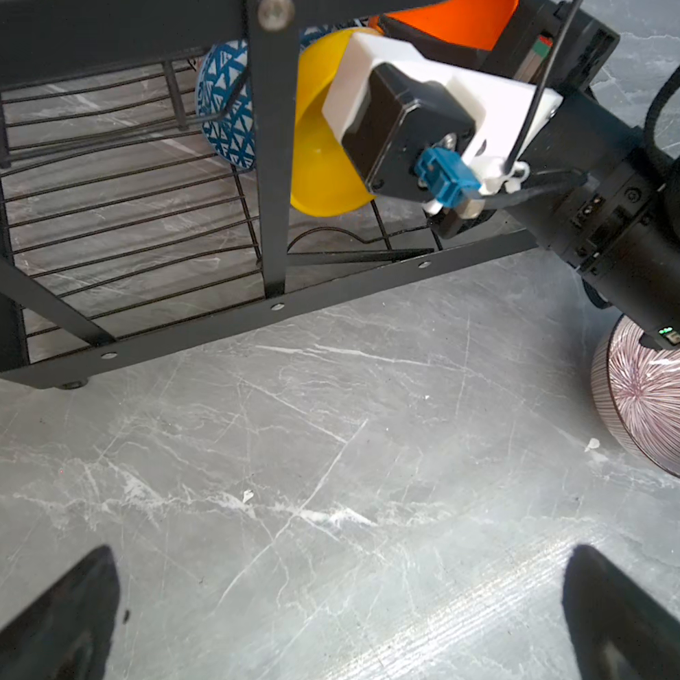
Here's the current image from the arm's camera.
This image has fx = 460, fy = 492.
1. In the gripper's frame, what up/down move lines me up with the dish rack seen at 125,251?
down 2.2 cm
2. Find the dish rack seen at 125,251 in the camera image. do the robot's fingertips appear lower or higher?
lower
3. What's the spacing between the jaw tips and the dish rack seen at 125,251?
~28.8 cm
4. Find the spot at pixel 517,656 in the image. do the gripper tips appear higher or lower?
higher
